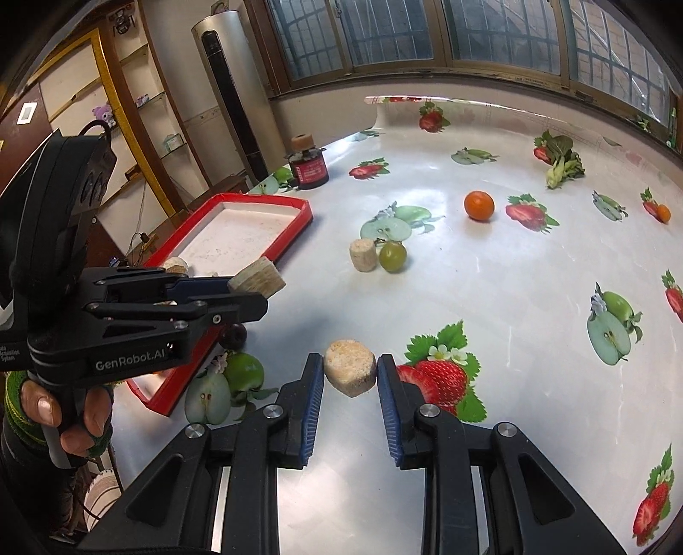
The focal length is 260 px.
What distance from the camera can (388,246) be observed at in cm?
24.3

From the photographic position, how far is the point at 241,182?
141.8 centimetres

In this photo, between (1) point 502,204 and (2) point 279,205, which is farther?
(2) point 279,205

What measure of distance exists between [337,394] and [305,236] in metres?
0.205

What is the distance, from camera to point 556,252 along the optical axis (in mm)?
219

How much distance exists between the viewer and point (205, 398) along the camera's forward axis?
0.656 ft

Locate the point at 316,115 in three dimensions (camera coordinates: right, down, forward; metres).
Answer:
(-0.225, -1.283, 1.567)

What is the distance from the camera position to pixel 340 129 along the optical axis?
1569 mm

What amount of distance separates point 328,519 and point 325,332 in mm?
151

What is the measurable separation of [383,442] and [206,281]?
161 mm

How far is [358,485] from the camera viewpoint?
0.450 feet

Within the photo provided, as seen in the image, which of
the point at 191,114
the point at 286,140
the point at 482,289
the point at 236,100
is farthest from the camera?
the point at 286,140

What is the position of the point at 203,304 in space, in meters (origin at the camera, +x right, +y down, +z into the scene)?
(-0.075, 0.005, 0.122)

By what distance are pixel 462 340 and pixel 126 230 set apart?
2.300m

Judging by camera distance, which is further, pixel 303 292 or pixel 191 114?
pixel 191 114

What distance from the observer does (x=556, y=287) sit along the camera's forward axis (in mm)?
193

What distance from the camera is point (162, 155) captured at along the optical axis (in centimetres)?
142.7

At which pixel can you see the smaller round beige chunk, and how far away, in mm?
(350, 371), 111 mm
